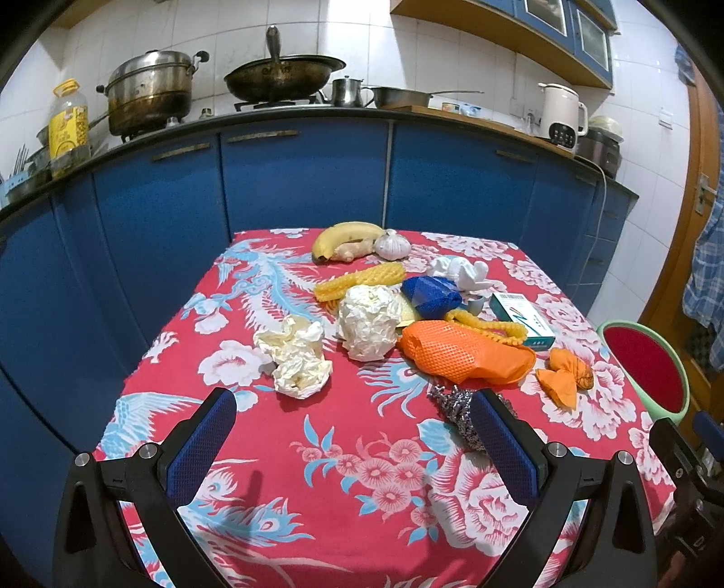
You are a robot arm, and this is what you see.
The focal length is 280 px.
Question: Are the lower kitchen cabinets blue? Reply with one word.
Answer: Yes

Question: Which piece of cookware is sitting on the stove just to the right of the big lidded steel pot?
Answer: A dark wok with a handle sticking up is on the stove there.

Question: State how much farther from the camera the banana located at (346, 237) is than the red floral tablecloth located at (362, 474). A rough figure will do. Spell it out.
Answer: Twenty-seven centimetres.

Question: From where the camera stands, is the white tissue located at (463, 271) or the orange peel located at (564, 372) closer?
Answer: The orange peel.

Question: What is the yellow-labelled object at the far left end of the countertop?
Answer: It is a clear plastic bottle with a yellow cap, which looks like cooking oil.

